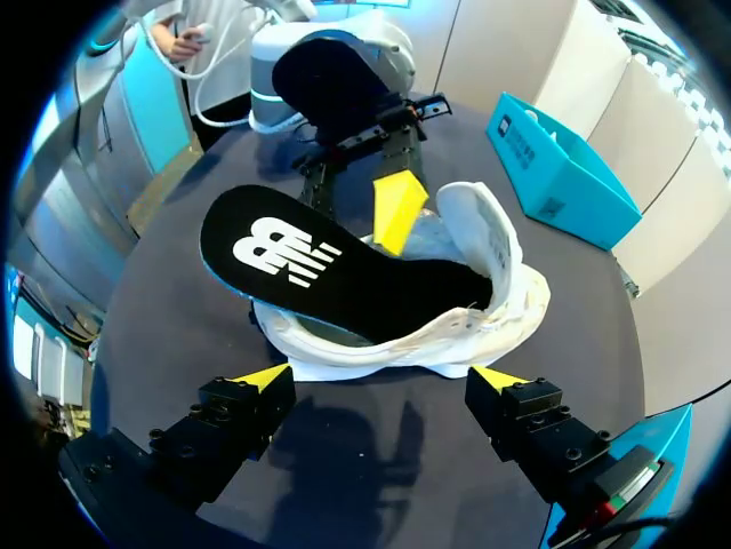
Input: what depth is pixel column 428, row 104 at
No need to be exact. Reply in plain English.
Output: Depth: 125 millimetres.
Input: Tell me which of pixel column 260, row 383 and pixel column 446, row 474 is more distant from the lens. Reply in plain English.
Output: Pixel column 446, row 474 is more distant.
Input: distance from camera to pixel column 420, row 359? No need to be exact. Reply in plain English.
Output: It's about 157 millimetres away.
Input: What's the camera's distance to pixel column 272, row 469? No need to be exact. Reply in plain English.
Output: Roughly 151 millimetres from the viewpoint.
Input: Which one is more in the foreground, pixel column 581, row 347 or pixel column 457, row 410? Reply in plain English.
Output: Pixel column 457, row 410 is in front.
